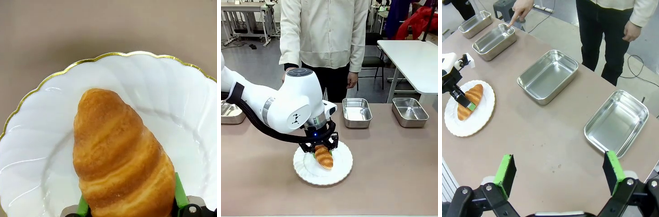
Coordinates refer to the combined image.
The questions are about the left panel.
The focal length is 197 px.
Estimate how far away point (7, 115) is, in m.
0.131
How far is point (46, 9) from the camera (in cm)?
10.9
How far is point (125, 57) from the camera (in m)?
0.114
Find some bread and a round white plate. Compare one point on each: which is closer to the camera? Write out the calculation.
Bread: at (121, 167), depth ~ 10.4 cm
Round white plate: at (197, 119), depth ~ 14.0 cm
Depths: 10.4 < 14.0
Closer to the camera: bread
